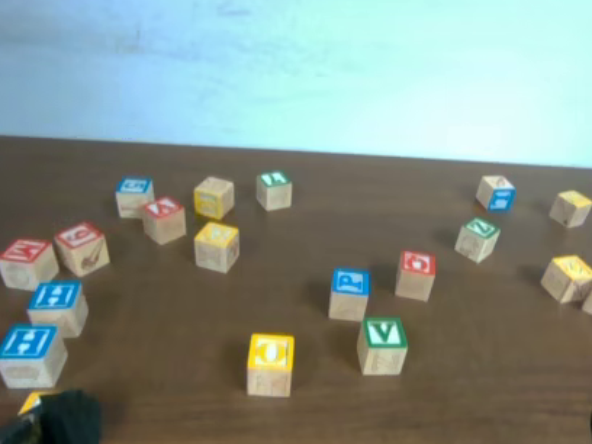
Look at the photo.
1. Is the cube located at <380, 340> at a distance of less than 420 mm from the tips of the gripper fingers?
yes
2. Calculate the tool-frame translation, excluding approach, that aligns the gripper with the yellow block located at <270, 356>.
4.3 cm to the left, 14.2 cm down
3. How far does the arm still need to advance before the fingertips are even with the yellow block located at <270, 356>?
19.2 cm
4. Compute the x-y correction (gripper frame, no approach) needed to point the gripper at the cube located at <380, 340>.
3.7 cm to the right, 14.6 cm down
